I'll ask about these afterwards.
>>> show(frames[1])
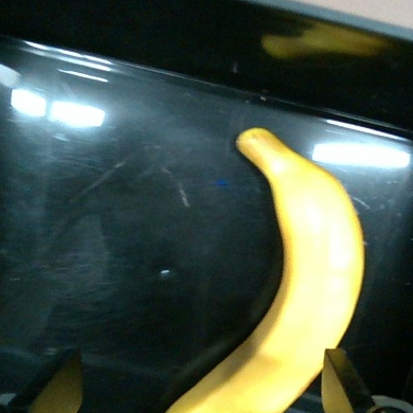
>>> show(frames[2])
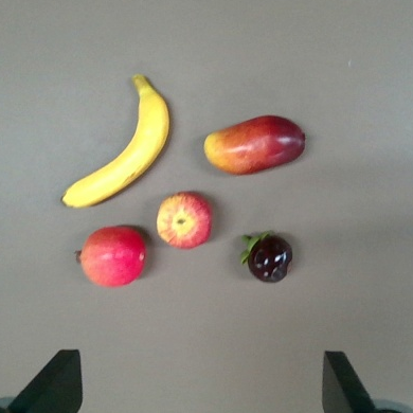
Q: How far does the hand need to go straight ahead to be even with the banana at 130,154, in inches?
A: about 14.0 in
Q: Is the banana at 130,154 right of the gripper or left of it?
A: left
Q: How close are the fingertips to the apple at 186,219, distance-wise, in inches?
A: about 13.1 in
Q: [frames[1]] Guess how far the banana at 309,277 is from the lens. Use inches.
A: about 7.5 in
